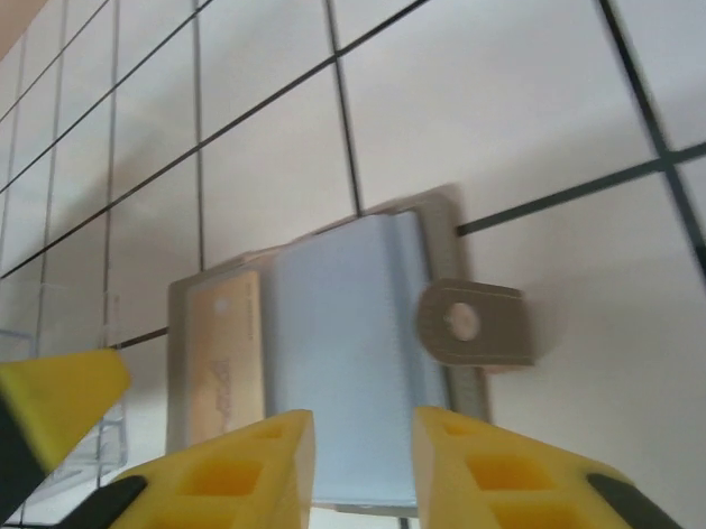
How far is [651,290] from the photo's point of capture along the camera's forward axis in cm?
11.6

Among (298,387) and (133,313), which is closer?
(298,387)

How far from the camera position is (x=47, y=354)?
0.319 meters

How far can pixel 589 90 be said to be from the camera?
0.134 m

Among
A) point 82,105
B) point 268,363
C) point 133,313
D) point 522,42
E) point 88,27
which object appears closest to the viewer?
point 522,42

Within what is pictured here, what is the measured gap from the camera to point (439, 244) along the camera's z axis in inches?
5.85

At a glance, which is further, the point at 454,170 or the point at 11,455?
the point at 454,170

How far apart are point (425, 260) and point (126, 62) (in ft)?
0.998

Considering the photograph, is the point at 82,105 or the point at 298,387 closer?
the point at 298,387

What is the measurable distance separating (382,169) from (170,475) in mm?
135

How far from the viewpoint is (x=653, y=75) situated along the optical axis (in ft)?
0.410

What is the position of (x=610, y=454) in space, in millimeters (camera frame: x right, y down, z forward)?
(67, 50, 114)

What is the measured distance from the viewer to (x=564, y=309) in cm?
12.7

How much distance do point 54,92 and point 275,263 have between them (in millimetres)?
365

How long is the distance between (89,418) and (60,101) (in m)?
0.371

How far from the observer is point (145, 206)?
27.6cm

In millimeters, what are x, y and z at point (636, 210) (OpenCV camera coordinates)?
(78, -15, 121)

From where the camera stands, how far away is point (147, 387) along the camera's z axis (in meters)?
0.239

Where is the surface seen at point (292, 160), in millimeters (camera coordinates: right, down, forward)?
(-28, -48, 205)

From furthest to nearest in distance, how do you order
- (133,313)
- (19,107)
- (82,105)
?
(19,107), (82,105), (133,313)

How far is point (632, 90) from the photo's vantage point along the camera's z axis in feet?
0.418

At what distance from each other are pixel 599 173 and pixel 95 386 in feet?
0.561

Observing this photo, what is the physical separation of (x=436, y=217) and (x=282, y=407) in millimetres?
91
